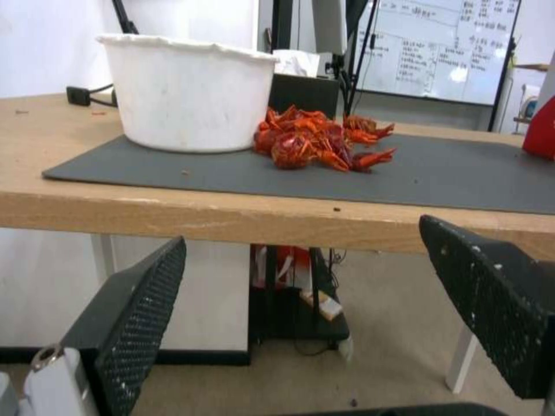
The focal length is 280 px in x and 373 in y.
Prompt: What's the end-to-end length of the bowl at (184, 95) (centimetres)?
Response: 18.3

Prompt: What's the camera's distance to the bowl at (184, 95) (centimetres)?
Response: 29.9

